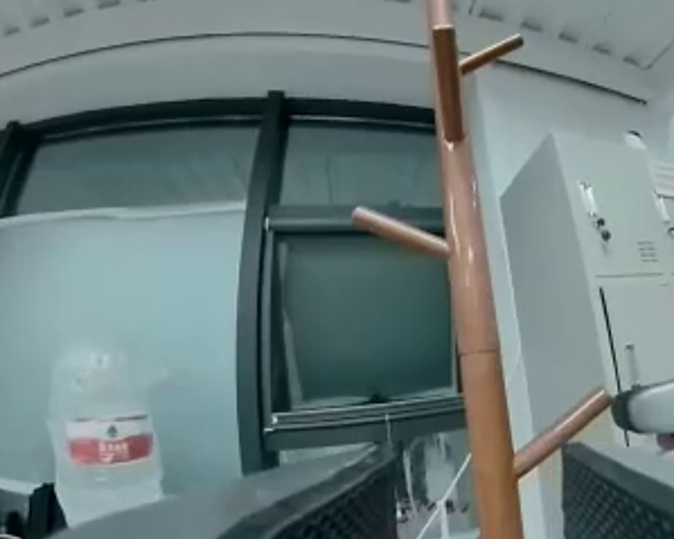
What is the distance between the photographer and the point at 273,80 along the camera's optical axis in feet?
5.53

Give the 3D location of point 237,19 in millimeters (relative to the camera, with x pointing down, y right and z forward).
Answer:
(-1146, -549, 1510)

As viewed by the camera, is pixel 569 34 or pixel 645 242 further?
pixel 569 34

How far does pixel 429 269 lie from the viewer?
1.56m

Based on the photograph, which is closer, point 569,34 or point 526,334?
point 526,334

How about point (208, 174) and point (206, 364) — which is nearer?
point (206, 364)

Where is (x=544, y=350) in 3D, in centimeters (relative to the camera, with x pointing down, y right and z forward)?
(24.7, 59.2, 85.4)

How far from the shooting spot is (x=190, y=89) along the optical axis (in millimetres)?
1753

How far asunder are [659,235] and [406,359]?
1143 millimetres

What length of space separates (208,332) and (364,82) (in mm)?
1351

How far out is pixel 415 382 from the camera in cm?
147.5

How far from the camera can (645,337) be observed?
1.898 ft

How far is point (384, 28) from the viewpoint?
1478 millimetres

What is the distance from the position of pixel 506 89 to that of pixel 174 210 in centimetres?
169.3

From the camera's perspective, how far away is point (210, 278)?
5.112 feet

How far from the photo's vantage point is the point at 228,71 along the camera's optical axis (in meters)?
1.64

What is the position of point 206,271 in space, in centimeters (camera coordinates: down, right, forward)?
(0.8, -56.8, 156.9)

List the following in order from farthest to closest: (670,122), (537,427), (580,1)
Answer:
1. (670,122)
2. (580,1)
3. (537,427)

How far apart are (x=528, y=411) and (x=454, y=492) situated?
0.72 metres

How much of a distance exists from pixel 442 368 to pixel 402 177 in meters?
1.01

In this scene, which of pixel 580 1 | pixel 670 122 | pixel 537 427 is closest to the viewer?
pixel 537 427

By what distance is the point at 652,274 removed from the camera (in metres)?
0.63

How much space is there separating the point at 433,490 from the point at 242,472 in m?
0.78
